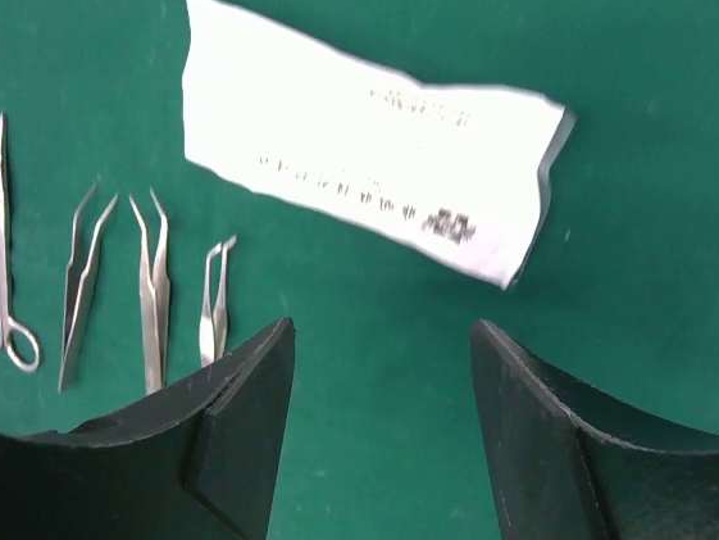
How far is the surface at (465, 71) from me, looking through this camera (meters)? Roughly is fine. Its depth is about 0.15 meters.
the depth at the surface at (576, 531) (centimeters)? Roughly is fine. Somewhere near 7 centimeters.
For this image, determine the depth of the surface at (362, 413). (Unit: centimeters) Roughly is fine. It's 20 centimeters away.
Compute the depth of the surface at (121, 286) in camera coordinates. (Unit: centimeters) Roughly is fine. Depth: 23 centimeters.
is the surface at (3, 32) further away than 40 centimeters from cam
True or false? False
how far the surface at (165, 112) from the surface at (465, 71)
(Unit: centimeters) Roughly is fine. approx 11 centimeters
